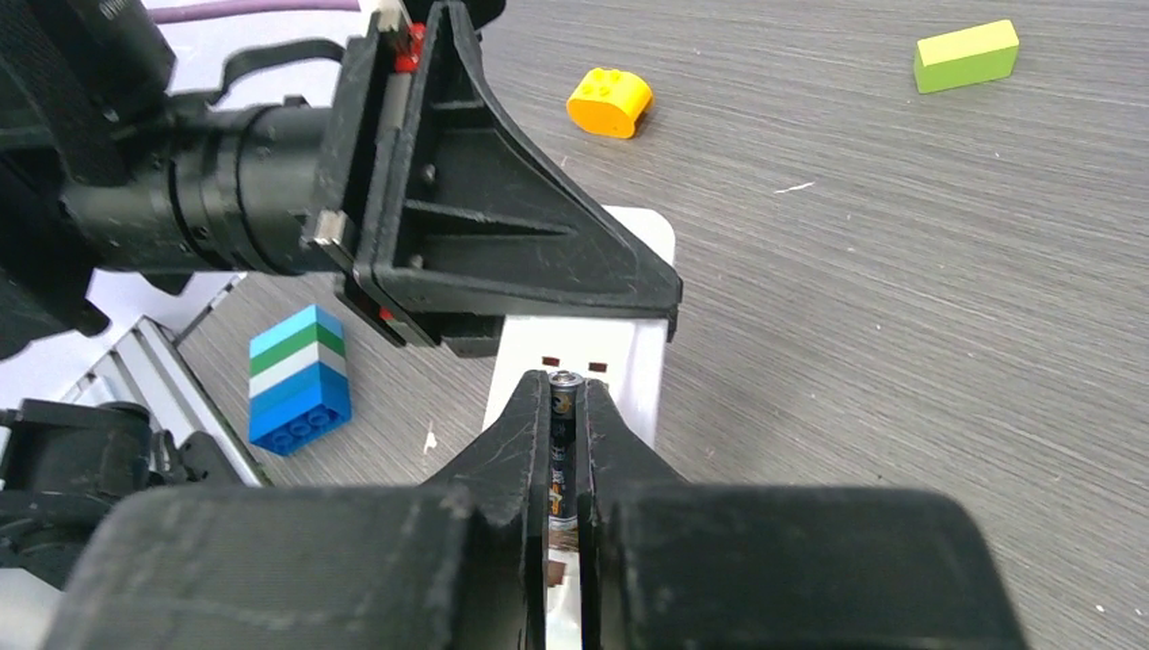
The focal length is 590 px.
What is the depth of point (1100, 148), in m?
0.321
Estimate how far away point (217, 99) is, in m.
0.198
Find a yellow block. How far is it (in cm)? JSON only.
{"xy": [611, 98], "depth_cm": 43.8}
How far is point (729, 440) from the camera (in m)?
0.318
